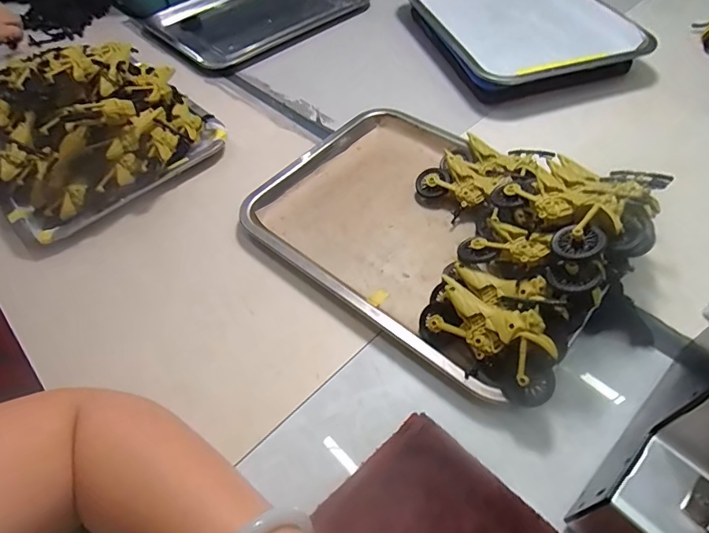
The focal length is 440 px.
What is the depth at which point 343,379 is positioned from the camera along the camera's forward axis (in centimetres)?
37.7

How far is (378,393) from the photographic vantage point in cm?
36.7

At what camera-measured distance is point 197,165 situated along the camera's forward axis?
550 millimetres

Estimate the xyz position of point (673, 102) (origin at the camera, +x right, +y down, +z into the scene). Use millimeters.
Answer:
(432, -223, 596)

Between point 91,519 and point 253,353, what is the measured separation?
0.17 meters

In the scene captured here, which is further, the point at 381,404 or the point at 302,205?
the point at 302,205

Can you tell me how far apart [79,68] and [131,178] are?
0.17m

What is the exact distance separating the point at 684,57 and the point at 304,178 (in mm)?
608

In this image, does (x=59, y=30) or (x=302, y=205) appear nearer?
(x=302, y=205)

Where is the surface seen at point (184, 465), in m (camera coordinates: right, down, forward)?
(-0.108, 0.126, 0.279)

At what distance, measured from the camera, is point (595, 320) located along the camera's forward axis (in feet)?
1.29

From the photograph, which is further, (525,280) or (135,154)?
(135,154)

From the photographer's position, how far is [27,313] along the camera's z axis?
44.4cm

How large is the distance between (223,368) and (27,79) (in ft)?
1.60

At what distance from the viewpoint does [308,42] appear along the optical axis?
76.5cm

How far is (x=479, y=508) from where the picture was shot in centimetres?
29.7

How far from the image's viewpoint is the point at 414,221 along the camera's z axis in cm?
48.3

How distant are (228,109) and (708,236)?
0.61 meters

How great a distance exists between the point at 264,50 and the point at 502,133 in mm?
420

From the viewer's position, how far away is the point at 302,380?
0.38 m

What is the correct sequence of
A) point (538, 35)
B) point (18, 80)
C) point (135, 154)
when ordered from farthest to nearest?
point (538, 35)
point (18, 80)
point (135, 154)

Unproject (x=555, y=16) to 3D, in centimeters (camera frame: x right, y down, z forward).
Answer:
(33.0, -41.0, 72.1)

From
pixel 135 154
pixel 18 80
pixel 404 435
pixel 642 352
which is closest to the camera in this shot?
pixel 404 435
